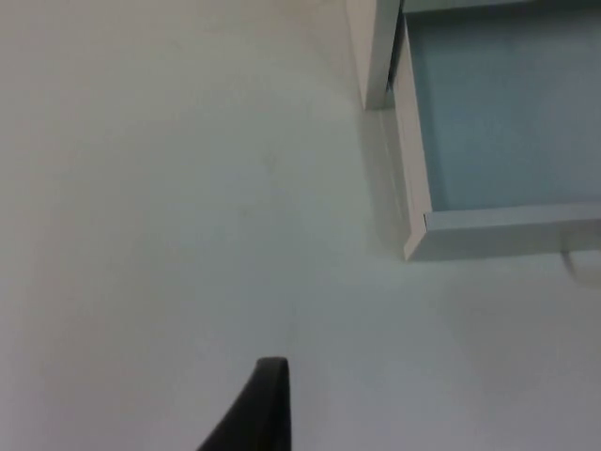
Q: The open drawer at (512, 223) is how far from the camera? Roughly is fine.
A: 34 cm.
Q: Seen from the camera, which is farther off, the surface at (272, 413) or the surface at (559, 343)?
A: The surface at (559, 343).
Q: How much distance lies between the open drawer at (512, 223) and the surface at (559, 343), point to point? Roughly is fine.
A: 10 cm.
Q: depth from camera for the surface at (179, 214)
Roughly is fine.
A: 43 cm.
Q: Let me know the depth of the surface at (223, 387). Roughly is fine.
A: 38 cm.
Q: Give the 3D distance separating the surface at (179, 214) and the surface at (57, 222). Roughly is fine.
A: 9 cm.
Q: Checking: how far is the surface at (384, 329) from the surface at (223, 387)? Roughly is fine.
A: 11 cm.
